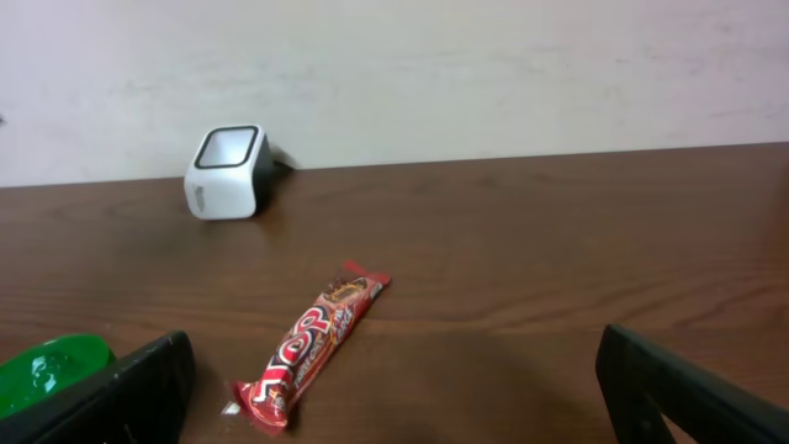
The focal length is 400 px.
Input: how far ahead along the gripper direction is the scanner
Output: Something like 39.0 cm.
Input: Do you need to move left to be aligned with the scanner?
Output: Yep
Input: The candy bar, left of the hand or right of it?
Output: From what I can see, left.
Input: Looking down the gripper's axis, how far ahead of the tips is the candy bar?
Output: Estimated 14.9 cm.
